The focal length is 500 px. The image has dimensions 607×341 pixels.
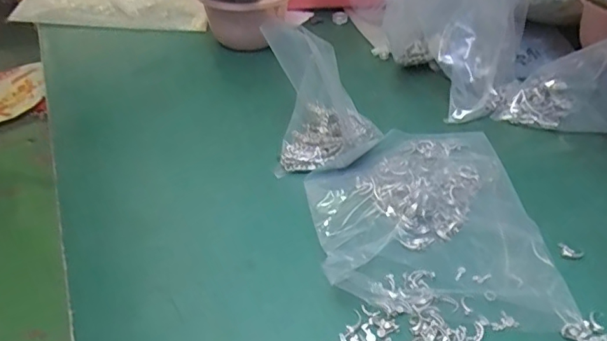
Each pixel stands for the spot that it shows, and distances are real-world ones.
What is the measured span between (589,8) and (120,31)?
716mm

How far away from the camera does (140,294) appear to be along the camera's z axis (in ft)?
1.442

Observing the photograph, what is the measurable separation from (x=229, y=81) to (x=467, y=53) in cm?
32.7

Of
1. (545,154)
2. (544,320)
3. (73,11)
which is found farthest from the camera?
(73,11)

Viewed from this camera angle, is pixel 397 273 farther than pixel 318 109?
No

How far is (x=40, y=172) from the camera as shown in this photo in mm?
1586

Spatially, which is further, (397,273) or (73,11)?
(73,11)

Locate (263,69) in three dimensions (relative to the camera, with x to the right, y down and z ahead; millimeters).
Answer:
(-58, -146, 715)

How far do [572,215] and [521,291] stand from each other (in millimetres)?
122

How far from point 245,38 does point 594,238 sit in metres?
0.508

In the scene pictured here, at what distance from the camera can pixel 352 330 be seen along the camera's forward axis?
1.323ft

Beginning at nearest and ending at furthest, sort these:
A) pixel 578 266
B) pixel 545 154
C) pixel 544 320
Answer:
pixel 544 320 → pixel 578 266 → pixel 545 154

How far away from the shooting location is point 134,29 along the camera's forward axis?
80.2 cm

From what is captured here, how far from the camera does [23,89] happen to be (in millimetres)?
1746

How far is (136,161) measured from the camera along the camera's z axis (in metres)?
0.576

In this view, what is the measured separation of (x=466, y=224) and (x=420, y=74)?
30.5 centimetres

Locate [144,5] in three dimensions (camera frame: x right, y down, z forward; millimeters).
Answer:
(-264, -273, 822)

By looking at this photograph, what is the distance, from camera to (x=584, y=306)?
420mm

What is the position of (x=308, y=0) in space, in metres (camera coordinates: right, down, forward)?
(0.009, -0.275, 0.807)

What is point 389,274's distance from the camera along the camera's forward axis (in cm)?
44.3

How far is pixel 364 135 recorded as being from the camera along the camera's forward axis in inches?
21.60

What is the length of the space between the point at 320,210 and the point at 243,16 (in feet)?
1.154

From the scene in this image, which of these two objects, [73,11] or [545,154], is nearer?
[545,154]
